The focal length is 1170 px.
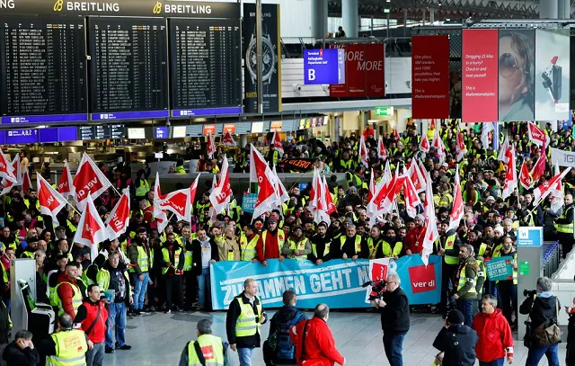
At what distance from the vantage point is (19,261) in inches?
605

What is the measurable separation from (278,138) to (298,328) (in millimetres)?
21012

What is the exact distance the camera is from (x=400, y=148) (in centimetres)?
3712

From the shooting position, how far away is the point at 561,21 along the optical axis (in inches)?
900

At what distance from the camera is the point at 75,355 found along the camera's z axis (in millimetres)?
12492

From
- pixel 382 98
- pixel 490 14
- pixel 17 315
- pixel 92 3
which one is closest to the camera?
pixel 17 315

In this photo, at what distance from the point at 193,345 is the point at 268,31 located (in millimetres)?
14469

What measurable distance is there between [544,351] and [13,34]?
40.0 feet

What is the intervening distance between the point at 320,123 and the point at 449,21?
1680 cm

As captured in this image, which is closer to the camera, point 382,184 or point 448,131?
point 382,184

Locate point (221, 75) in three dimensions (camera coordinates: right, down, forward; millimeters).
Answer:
(-1380, -2254, 24438)

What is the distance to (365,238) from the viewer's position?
19.2m

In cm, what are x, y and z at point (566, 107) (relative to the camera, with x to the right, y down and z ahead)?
(574, -155, 2406)

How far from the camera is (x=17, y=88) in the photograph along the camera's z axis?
21953 mm

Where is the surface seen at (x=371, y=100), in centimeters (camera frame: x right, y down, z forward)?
(304, -299, 4231)

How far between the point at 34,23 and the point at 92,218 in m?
5.73

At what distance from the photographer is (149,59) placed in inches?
923

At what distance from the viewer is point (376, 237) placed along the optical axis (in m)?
19.0

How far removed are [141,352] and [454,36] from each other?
1140 cm

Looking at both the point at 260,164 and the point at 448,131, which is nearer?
the point at 260,164

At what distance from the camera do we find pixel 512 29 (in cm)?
2350

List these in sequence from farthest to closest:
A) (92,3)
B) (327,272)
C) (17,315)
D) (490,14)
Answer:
(490,14) → (92,3) → (327,272) → (17,315)

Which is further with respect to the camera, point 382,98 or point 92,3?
point 382,98
